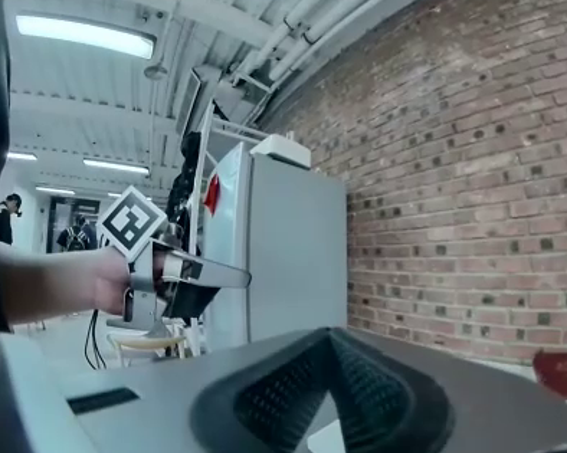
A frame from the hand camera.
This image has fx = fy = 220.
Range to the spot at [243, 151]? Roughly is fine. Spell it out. Seventy-five centimetres.
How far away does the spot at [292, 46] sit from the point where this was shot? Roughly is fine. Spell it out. One hundred twenty-eight centimetres.
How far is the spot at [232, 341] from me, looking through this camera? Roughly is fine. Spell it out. Seventy-one centimetres.
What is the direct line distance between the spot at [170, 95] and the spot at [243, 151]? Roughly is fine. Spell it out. Two hundred twenty-nine centimetres.
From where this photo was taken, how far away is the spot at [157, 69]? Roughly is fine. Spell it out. One hundred forty-one centimetres.
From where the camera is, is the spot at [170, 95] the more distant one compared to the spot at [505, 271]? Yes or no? Yes.
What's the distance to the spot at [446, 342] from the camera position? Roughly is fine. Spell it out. Fifty-nine centimetres.
